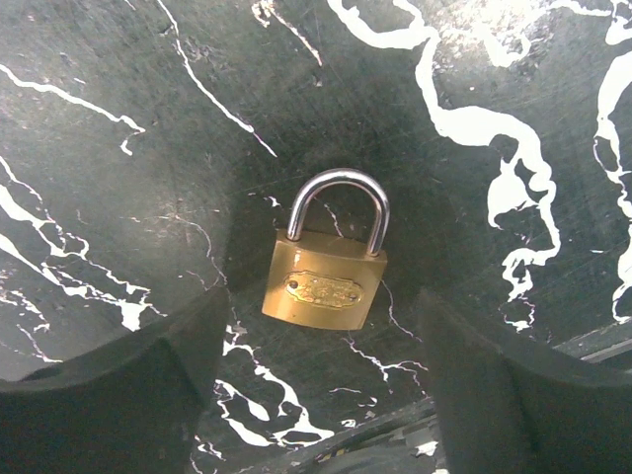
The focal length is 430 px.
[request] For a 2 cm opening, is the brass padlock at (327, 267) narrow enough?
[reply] no
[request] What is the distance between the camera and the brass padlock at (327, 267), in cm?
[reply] about 13.9 cm
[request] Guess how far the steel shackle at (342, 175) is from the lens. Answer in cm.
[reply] about 13.1 cm
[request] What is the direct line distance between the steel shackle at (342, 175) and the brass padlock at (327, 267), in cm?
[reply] about 3.0 cm
